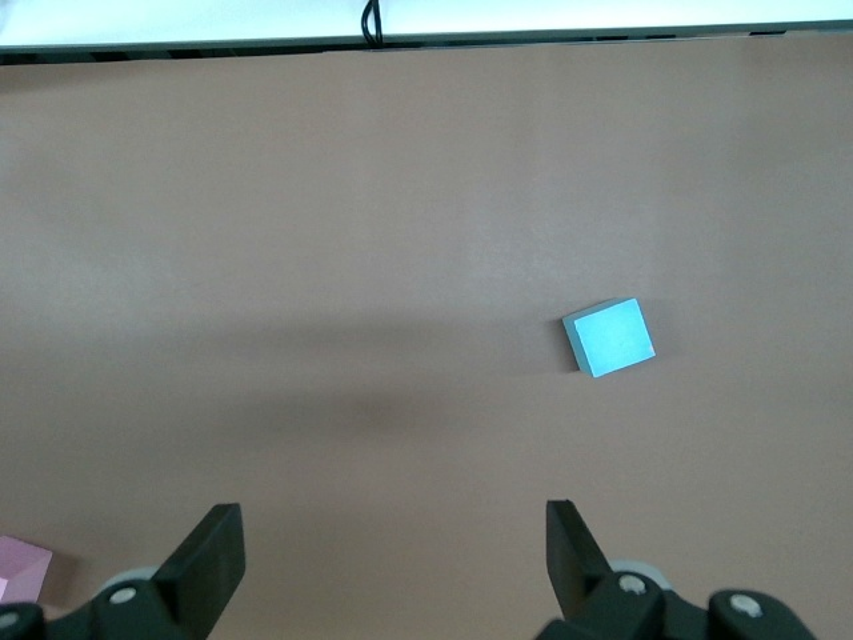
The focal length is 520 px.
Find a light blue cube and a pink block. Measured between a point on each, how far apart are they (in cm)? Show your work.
Light blue cube: pixel (608, 334), depth ≈ 48.4 cm
Pink block: pixel (24, 563), depth ≈ 55.5 cm
Offset across the image ≈ 65.7 cm
Depth offset = 55.5 − 48.4 = 7.1 cm
Straight-line distance = √(offset across the image² + depth offset²) = √(65.7² + 7.1²) = 66.1 cm
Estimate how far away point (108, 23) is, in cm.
54.4
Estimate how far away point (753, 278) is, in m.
0.527
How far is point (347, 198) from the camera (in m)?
0.546
